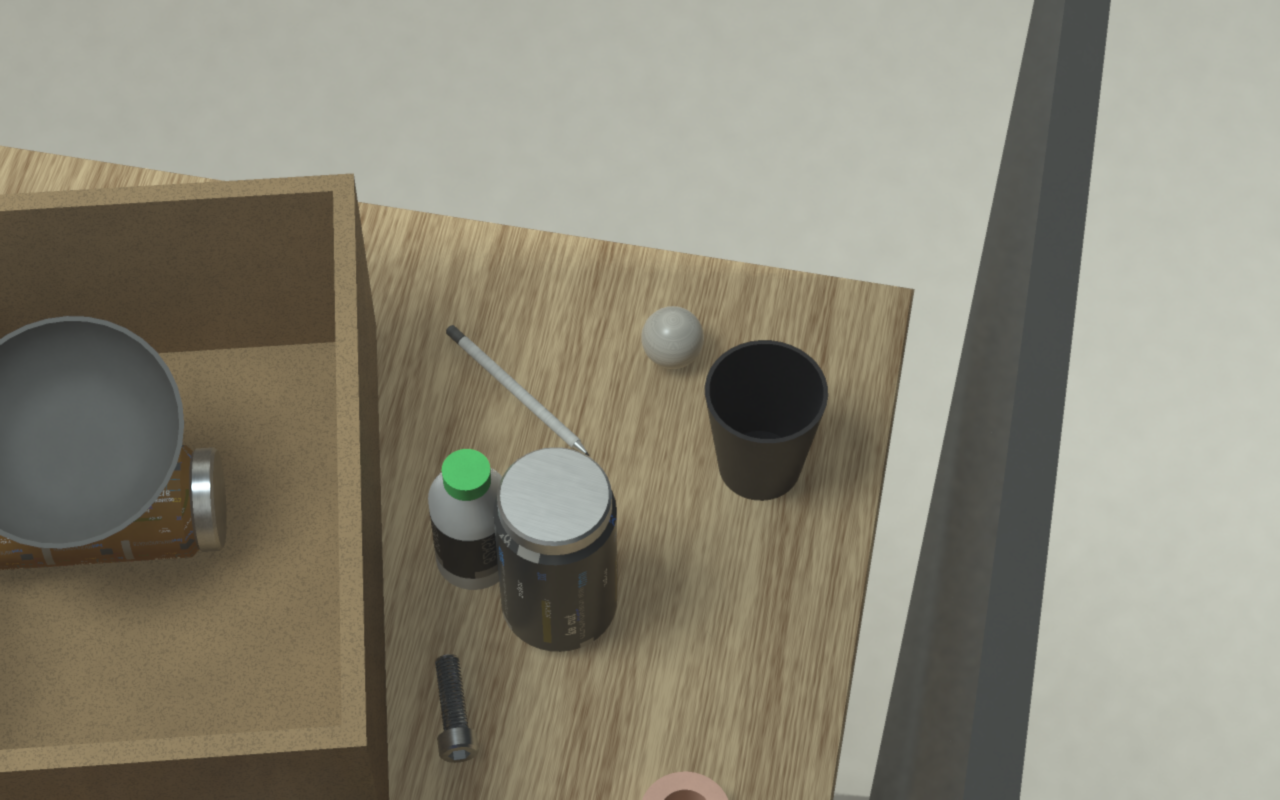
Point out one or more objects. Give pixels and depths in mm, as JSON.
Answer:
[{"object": "jar", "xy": [556, 549], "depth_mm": 1444}, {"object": "bowl", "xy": [82, 430], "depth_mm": 1537}]

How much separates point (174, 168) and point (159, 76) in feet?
0.480

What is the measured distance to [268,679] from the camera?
1.539m

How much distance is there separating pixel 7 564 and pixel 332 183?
0.318m

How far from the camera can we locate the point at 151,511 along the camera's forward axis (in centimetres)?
153.1

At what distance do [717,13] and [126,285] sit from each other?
1534 mm

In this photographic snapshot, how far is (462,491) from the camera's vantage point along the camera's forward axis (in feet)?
4.907

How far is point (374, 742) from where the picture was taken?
1398 mm

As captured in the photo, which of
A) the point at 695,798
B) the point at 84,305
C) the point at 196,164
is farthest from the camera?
the point at 196,164

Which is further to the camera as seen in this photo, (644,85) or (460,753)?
(644,85)

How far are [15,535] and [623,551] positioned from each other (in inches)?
15.22

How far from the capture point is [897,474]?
265.6 centimetres

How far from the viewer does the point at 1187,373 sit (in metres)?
2.731

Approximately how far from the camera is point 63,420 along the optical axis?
5.049 feet

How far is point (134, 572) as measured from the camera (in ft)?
5.186

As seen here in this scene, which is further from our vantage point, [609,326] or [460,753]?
[609,326]

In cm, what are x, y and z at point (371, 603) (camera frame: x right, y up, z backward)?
(-16.0, -12.1, -145.1)

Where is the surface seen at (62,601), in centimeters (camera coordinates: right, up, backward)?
(-37.2, -13.0, -156.9)
